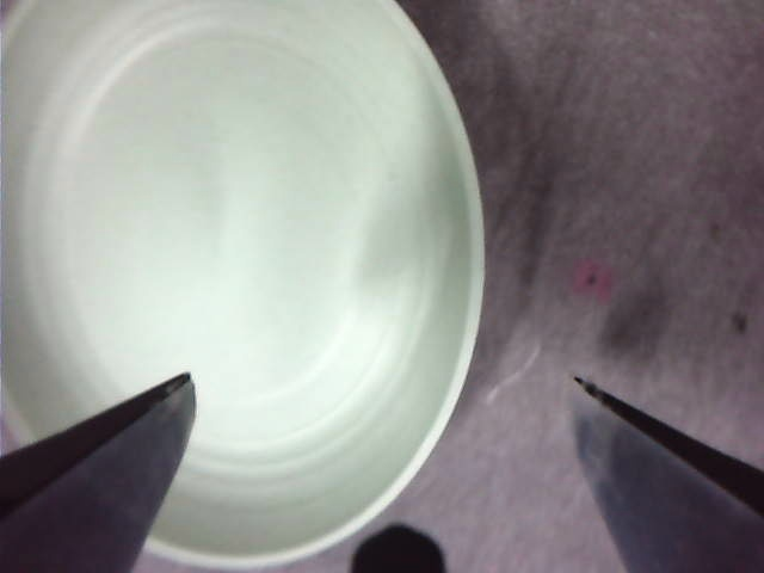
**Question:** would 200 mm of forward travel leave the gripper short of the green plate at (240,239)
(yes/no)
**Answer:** No

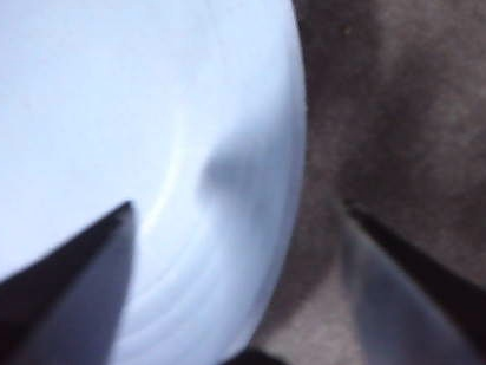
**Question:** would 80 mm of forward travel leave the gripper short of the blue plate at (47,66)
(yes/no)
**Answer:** No

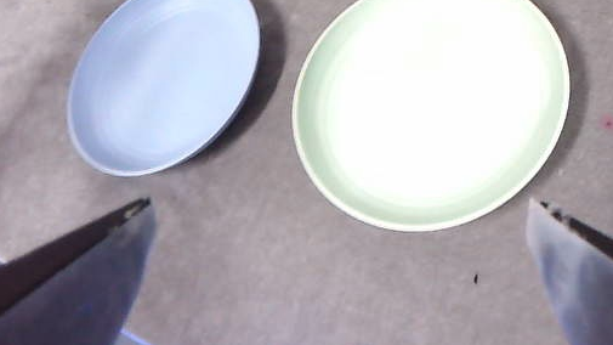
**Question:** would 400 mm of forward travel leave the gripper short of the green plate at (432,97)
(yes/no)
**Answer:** No

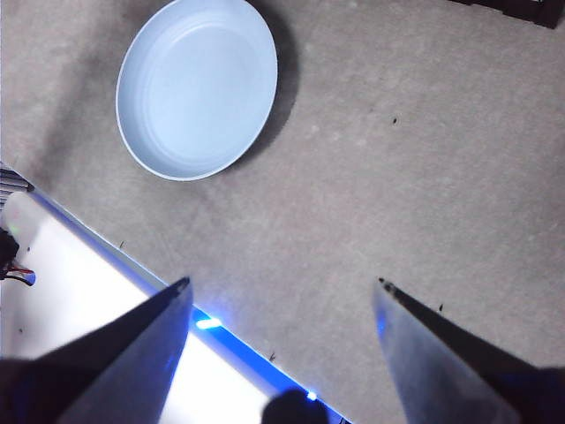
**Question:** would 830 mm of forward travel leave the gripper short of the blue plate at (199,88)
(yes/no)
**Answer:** No

